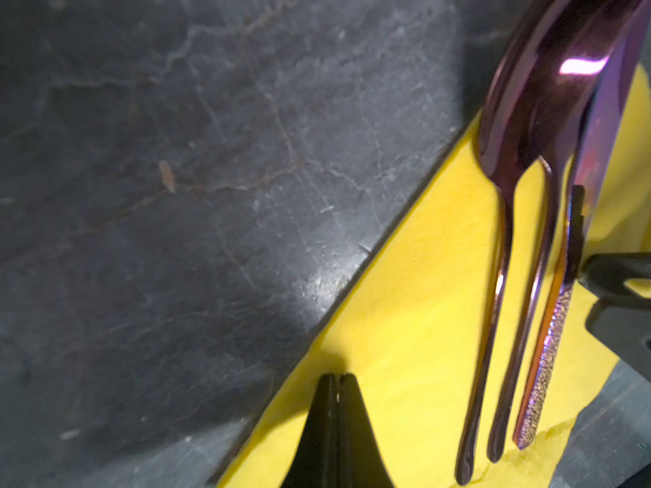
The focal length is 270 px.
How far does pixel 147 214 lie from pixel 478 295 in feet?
0.37

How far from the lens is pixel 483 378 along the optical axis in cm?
12.4

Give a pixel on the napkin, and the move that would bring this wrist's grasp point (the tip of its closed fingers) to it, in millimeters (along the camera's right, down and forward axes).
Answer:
(405, 316), offset (26, -24, 1)

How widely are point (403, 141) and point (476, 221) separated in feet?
0.13

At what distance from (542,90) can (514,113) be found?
0.033 feet

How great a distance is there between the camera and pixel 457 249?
3.71 inches

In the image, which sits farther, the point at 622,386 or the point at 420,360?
the point at 622,386

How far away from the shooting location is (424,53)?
0.07 metres

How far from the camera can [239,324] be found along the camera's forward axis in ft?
0.26

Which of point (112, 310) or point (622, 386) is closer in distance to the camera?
point (112, 310)

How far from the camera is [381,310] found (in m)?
0.09

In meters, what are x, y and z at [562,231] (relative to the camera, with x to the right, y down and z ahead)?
(0.097, -0.005, 0.108)

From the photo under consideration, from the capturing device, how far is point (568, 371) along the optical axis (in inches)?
5.93

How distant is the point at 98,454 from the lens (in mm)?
80

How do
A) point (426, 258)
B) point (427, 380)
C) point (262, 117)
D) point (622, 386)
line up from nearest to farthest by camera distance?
point (262, 117), point (426, 258), point (427, 380), point (622, 386)

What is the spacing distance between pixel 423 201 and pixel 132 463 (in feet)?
0.37

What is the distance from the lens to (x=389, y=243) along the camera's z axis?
0.280ft

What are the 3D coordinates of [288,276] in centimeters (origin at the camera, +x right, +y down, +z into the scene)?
(-1.0, 0.9, 7.9)
